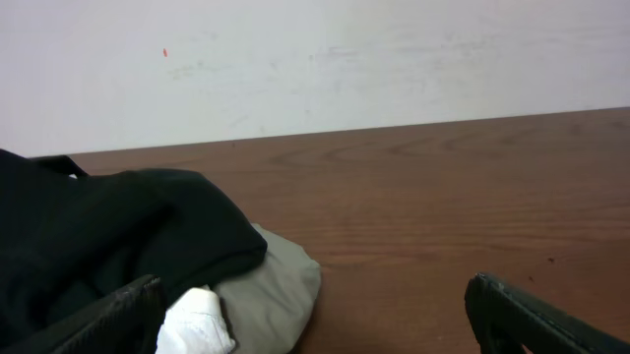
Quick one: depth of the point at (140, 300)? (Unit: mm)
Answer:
That's 82 millimetres.
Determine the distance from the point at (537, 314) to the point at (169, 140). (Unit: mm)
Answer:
I'd say 626 millimetres.
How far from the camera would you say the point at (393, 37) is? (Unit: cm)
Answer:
Close to 53.6 centimetres.
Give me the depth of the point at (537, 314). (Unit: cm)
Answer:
6.7 centimetres or so.
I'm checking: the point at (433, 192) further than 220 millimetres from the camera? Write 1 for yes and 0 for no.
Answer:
1
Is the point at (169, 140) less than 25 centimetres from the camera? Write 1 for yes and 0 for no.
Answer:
0
